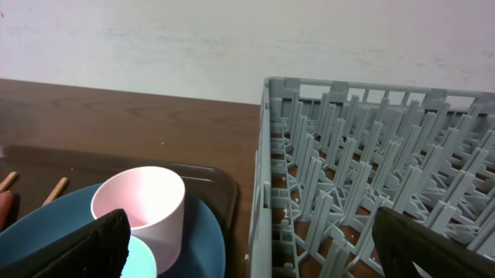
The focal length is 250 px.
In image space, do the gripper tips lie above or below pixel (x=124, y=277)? above
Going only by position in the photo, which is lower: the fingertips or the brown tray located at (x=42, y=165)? the fingertips
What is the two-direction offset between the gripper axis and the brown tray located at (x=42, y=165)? left 305 mm; down 121 mm
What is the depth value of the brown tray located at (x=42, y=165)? 371 mm
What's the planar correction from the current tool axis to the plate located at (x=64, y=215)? left 183 mm; down 105 mm
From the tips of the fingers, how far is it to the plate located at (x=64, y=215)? 244 mm
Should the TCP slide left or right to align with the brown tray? left
